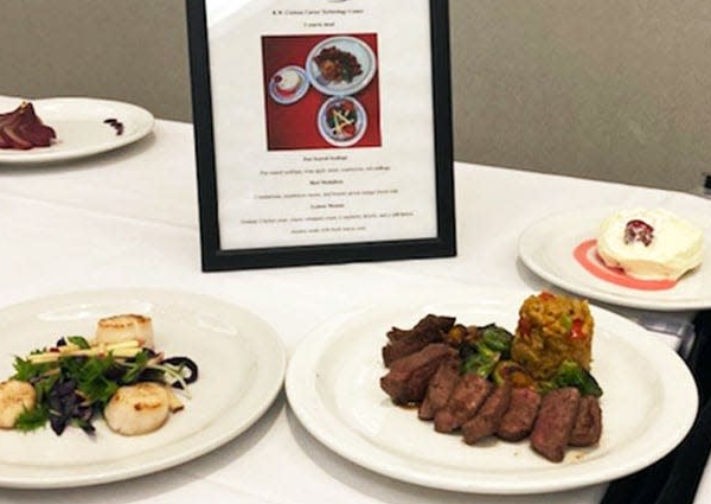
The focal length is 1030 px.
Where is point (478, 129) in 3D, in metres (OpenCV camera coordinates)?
(0.34, -0.34, 2.89)

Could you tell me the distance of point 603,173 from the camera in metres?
2.77

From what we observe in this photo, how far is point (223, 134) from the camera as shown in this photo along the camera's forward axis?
121 centimetres

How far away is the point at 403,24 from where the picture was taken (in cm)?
122

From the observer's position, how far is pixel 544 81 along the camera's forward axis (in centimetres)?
275

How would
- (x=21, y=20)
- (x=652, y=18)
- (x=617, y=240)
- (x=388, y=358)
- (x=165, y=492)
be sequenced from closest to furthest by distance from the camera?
(x=165, y=492)
(x=388, y=358)
(x=617, y=240)
(x=652, y=18)
(x=21, y=20)

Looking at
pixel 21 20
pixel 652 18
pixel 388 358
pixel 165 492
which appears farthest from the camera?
pixel 21 20

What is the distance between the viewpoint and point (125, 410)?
868 millimetres

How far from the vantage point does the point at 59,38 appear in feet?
11.3

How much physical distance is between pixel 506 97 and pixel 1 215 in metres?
1.72

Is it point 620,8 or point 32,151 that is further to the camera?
point 620,8

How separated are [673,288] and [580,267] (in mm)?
108

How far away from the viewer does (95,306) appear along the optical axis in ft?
3.60

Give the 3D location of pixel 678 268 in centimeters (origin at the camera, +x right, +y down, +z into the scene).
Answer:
(36, 2, 115)

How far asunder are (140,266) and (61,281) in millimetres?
96

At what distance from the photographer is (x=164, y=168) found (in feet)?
5.19

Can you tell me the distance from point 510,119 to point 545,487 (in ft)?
7.07

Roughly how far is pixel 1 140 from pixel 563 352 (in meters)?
1.05

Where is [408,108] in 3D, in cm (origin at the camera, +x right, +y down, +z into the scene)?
(6, -17, 123)

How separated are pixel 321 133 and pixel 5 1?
2.64m

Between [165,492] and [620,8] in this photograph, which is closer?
[165,492]

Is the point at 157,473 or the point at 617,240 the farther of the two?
the point at 617,240

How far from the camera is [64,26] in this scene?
342 cm
